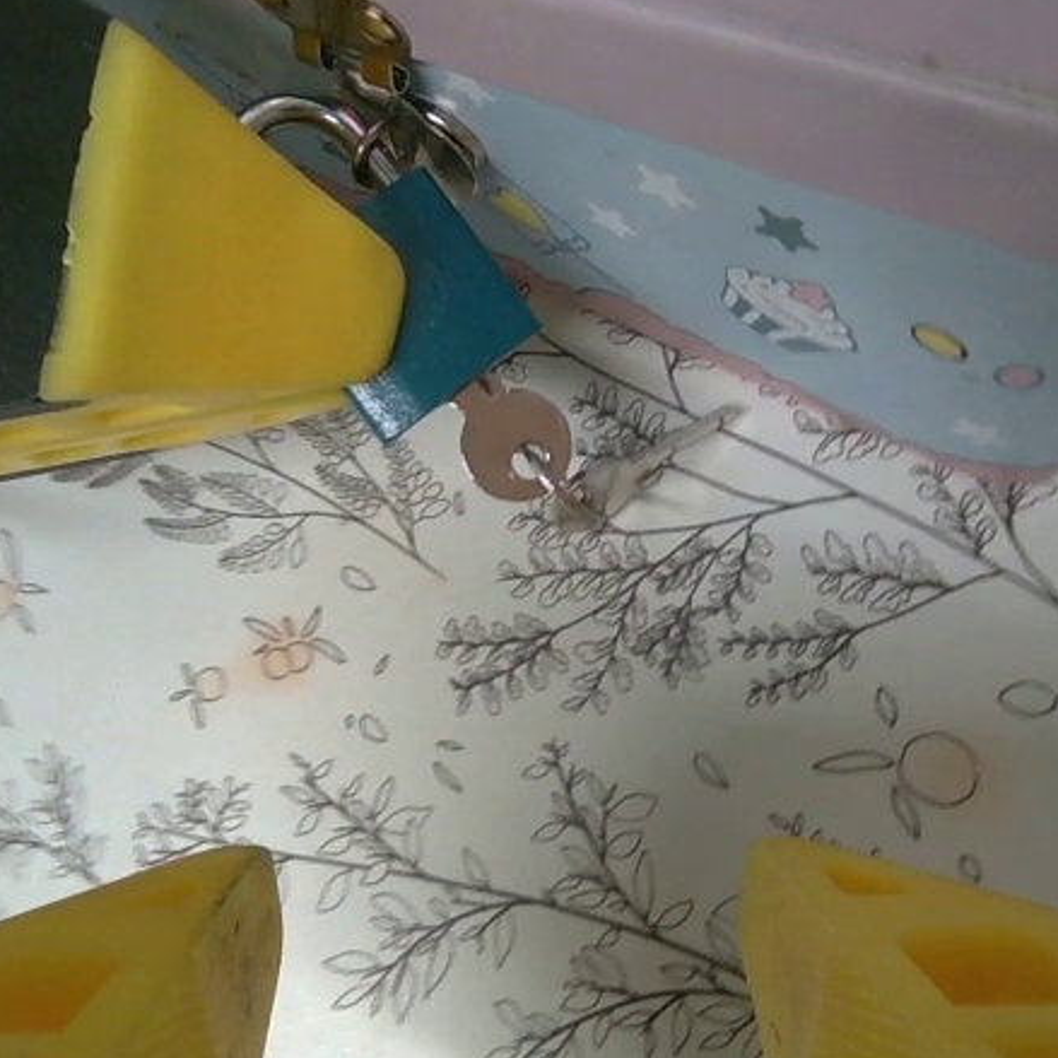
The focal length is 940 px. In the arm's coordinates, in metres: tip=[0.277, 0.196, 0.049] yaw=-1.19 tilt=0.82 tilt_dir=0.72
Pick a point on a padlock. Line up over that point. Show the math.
Padlock: at (439, 312)
Going straight down, the gripper lands at: (599, 873)
Error right in the picture ≈ -0.006 m
Error up in the picture ≈ 0.064 m
Picture right, in the arm's axes = (cos(yaw), sin(yaw)) = (cos(-1.19), sin(-1.19)) = (0.372, -0.928)
Picture up, in the arm's axes = (-sin(yaw), cos(yaw)) = (0.928, 0.372)
Move = error right × picture right + error up × picture up = -0.006 × (0.372, -0.928) + 0.064 × (0.928, 0.372) = (0.057, 0.029) m
New position = tip + move = (0.277, 0.196) + (0.057, 0.029) = (0.334, 0.225) m
Distance to move = √(0.057² + 0.029²) = 0.064 m
Already lined up (within 0.02 m)? 0.064 ≥ 0.02, so no
